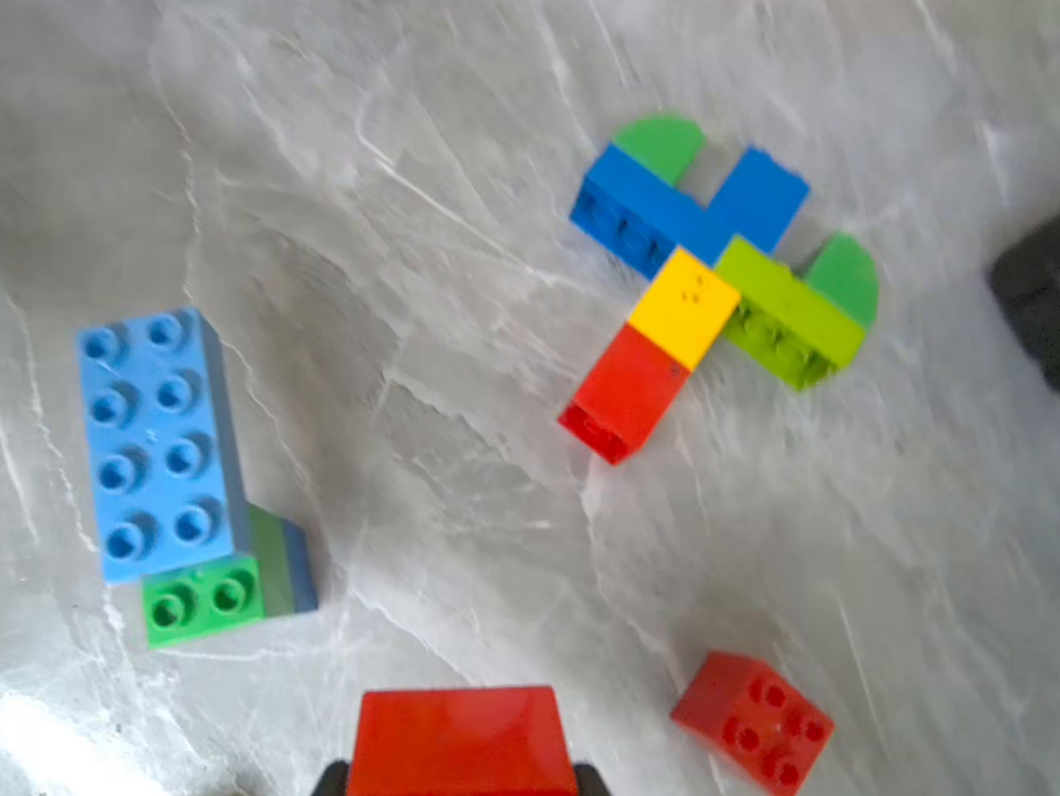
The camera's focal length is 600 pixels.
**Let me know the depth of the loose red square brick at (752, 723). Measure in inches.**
I'd estimate 7.9 in.

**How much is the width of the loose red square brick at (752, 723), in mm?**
The loose red square brick at (752, 723): about 32 mm.

